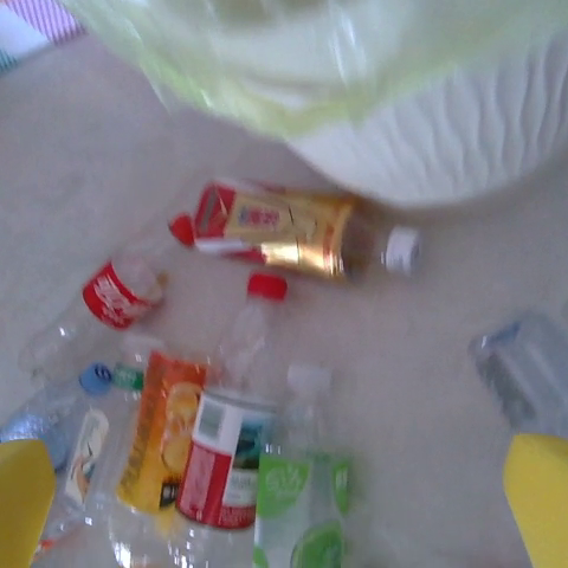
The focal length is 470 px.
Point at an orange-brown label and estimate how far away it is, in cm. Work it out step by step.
Pixel: (173, 383)
Edge pixels: (143, 510), (180, 360)
Apparent size = √((180 − 143)² + (510 − 360)²) = 154 px
True size ≈ 12.0 cm
Depth = focal length × true size ÷ apparent size = 470 × 12.0 ÷ 154 = 36.6 cm
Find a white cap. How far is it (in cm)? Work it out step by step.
Pixel: (401, 251)
Edge pixels: (399, 271), (407, 227)
Apparent size = √((407 − 399)² + (271 − 227)²) = 45 px
True size ≈ 3.1 cm
Depth = focal length × true size ÷ apparent size = 470 × 3.1 ÷ 45 = 32.4 cm
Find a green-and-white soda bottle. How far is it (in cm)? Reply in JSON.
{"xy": [302, 503], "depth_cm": 30.2}
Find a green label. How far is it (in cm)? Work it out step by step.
Pixel: (283, 478)
Edge pixels: (281, 513), (285, 459)
Apparent size = √((285 − 281)² + (513 − 459)²) = 54 px
True size ≈ 3.4 cm
Depth = focal length × true size ÷ apparent size = 470 × 3.4 ÷ 54 = 29.6 cm
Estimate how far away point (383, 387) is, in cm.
34.9
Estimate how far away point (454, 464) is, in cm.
31.4
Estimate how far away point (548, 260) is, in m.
0.31
